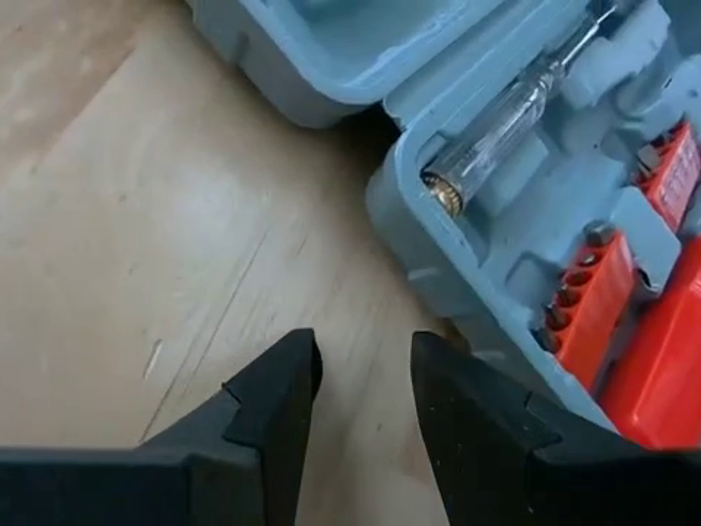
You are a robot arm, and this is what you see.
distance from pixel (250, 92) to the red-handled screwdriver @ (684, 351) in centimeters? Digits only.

12.9

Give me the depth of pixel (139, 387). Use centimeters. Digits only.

8.3

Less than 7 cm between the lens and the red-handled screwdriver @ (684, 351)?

no

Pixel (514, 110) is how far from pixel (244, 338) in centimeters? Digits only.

8.7

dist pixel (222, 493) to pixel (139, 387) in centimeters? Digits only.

4.9

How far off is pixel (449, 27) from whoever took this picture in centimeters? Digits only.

11.1

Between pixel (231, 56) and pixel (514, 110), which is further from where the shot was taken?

pixel (514, 110)

